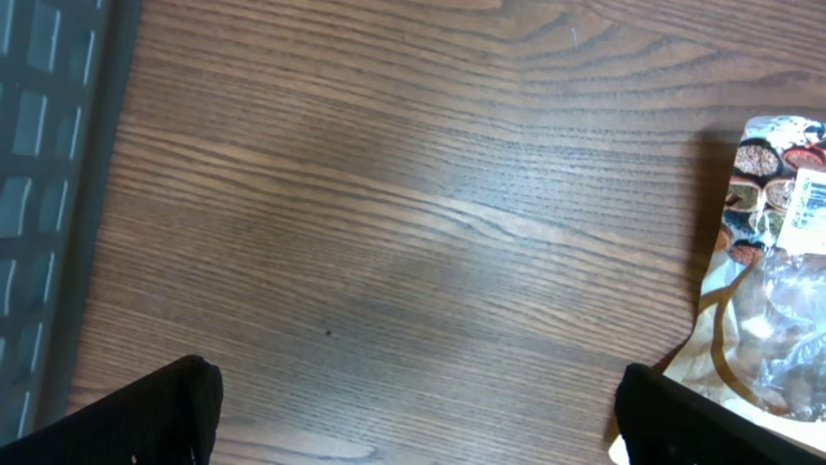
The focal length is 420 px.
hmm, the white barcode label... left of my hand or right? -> right
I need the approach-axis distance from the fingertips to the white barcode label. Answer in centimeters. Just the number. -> 11.2
